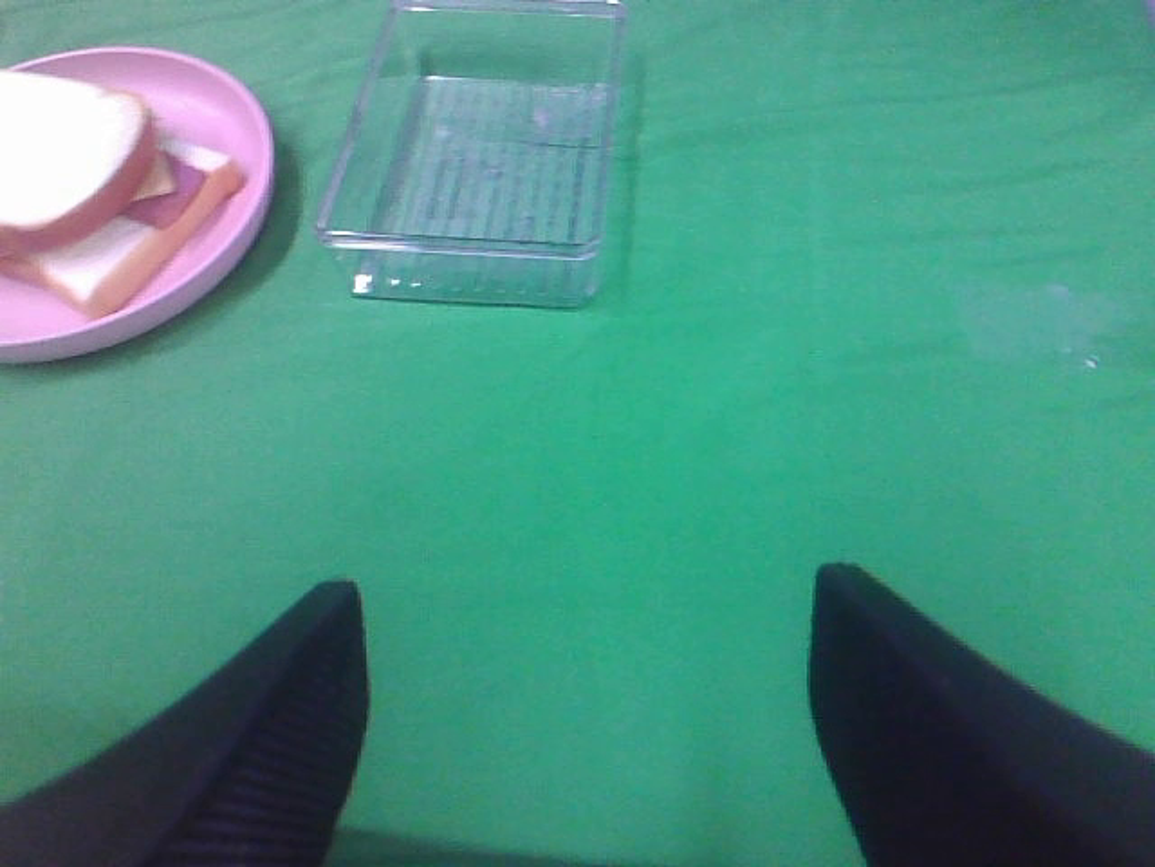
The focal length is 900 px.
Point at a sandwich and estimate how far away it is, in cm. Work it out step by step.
Location: (80, 188)
Edges: (44, 287), (136, 97)
Apparent size = √((136 - 44)² + (287 - 97)²) = 211 px
Real size ≈ 10.6 cm
Depth = focal length × real size / apparent size = 900 × 10.6 / 211 = 45.2 cm
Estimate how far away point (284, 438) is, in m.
0.403
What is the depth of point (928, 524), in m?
0.379
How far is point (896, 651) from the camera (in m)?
0.094
